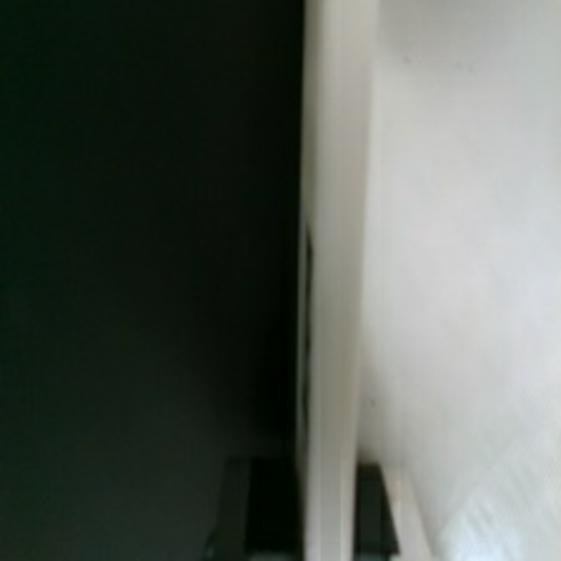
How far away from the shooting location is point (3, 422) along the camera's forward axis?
9.5 cm

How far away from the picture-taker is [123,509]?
100mm

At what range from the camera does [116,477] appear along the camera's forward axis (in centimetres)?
9.8

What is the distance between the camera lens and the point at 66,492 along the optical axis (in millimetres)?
99
